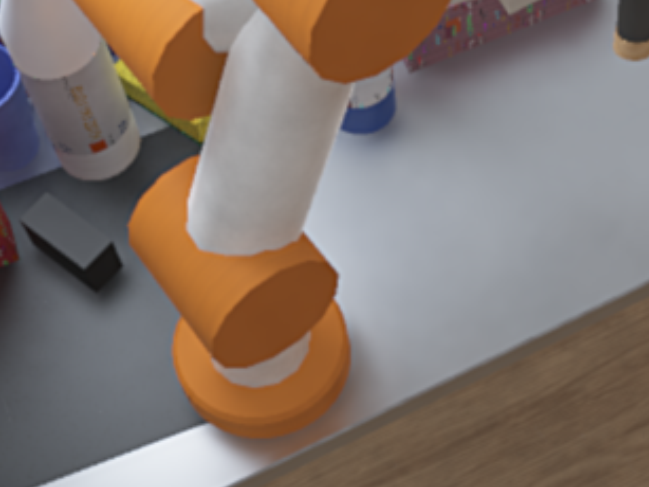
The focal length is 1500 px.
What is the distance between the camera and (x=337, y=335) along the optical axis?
45.90 inches

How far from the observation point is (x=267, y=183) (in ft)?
3.139

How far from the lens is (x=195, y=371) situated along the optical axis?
1.163 metres

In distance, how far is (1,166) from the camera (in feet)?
4.318

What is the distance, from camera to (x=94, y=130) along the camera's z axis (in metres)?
1.247

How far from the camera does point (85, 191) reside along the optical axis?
1.303 meters

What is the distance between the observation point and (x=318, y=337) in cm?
116.7
